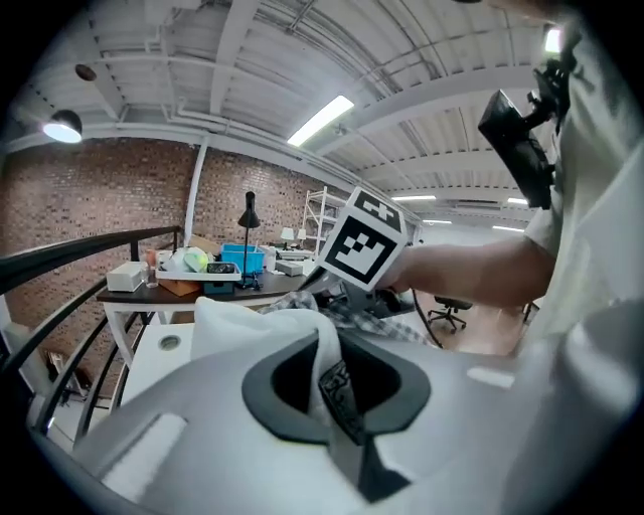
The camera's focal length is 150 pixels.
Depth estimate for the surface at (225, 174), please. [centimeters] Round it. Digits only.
222
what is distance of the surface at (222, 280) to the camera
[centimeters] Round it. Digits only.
60
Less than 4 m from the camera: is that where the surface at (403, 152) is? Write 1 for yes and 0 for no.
1
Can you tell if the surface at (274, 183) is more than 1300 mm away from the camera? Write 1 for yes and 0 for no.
1
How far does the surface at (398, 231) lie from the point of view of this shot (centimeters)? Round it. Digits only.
13
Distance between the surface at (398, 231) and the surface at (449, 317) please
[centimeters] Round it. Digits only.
279
